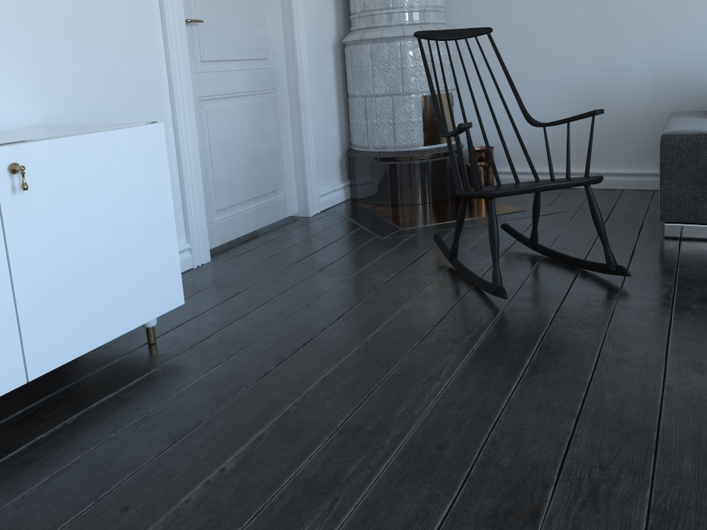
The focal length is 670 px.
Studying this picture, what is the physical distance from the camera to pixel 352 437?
5.41 ft

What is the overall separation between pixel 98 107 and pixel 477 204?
2.28 metres

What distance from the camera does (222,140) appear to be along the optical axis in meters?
3.32

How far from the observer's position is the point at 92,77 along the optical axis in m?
2.51

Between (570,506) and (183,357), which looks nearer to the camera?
(570,506)

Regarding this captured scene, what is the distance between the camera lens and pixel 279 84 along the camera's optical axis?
3719 millimetres

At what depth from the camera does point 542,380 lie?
186 centimetres

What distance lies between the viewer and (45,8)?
7.51ft

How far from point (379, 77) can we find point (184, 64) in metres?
1.40

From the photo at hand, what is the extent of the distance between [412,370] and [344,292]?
0.74 meters

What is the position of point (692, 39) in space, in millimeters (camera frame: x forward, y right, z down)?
(3721, 1952, -1288)

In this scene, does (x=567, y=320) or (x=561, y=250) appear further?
(x=561, y=250)

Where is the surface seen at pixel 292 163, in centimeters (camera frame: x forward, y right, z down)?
(391, -36, -60)

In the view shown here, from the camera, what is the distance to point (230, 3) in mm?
3271

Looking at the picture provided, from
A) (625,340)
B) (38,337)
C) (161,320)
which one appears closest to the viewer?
(38,337)

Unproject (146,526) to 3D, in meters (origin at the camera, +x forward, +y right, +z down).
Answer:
(1.39, -0.41, 0.51)

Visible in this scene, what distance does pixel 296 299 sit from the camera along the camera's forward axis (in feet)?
8.52

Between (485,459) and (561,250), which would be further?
(561,250)

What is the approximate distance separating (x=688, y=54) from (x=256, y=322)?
3.01 meters

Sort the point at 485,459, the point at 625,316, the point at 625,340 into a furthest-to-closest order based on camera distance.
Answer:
the point at 625,316 → the point at 625,340 → the point at 485,459

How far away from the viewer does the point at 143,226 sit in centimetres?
207

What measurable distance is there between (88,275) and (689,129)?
8.32ft

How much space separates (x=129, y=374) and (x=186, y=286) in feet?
2.71
